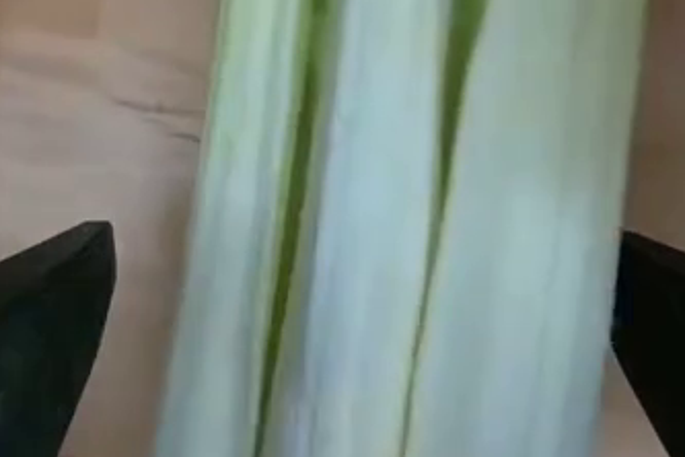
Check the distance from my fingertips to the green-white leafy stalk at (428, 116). 0.035 m
